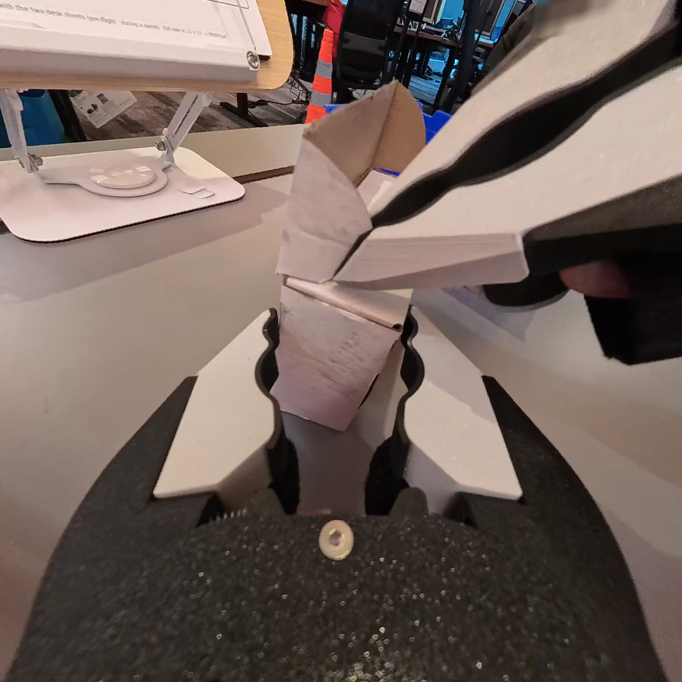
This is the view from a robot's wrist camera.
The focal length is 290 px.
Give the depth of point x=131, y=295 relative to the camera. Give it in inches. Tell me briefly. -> The range from the camera to point x=131, y=295 is 9.0 in.
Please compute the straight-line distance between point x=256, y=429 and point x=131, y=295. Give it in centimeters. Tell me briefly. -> A string stretched from point x=256, y=429 to point x=131, y=295 would measure 22.1 cm.
